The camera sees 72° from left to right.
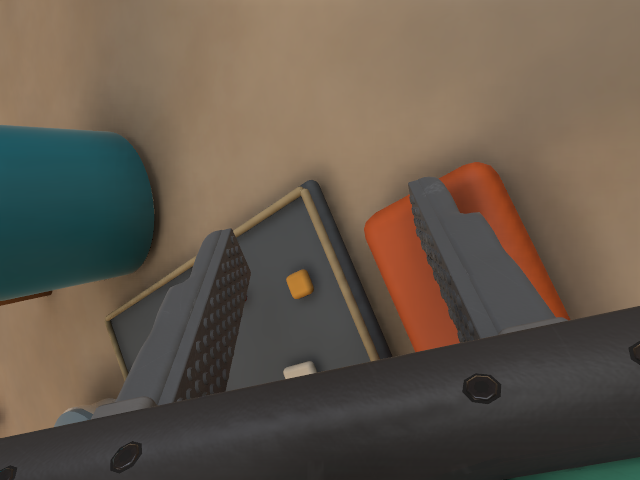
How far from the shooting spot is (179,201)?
0.27 m

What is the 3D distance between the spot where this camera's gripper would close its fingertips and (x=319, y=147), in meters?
0.06

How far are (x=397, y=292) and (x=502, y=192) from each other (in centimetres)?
5.2

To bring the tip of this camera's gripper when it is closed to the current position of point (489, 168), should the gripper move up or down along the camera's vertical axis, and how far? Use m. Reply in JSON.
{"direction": "up", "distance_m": 0.020}

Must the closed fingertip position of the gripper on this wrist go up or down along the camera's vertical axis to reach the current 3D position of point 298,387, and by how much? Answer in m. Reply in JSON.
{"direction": "down", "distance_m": 0.025}

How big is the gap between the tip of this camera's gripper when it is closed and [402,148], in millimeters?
53

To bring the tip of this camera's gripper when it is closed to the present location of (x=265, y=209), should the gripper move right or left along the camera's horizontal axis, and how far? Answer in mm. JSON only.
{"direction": "left", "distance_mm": 28}

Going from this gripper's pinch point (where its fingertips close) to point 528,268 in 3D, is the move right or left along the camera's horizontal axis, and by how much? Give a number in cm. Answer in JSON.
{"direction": "right", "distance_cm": 6.5}

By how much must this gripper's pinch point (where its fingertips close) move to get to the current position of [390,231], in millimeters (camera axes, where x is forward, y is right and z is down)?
(12, 25, 0)

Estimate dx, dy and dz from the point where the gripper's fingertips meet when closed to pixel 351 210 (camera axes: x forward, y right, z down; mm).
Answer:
(44, 12, -10)

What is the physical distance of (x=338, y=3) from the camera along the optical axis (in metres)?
0.19

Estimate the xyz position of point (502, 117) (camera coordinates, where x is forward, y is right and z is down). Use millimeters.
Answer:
(155, 64, -43)

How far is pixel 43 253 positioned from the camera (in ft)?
0.77

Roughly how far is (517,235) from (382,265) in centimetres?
5.0

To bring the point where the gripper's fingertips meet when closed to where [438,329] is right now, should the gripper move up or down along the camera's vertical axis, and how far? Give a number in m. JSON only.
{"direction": "down", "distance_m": 0.036}

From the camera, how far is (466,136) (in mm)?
163

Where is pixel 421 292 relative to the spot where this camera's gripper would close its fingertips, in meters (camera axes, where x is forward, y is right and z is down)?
(0.008, 0.035, 0.023)

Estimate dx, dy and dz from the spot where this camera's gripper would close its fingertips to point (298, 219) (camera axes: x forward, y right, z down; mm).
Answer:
(53, -12, -6)

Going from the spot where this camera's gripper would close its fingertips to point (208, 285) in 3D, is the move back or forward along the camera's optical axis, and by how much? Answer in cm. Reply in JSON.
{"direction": "back", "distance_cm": 3.0}

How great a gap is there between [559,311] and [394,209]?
0.06 m
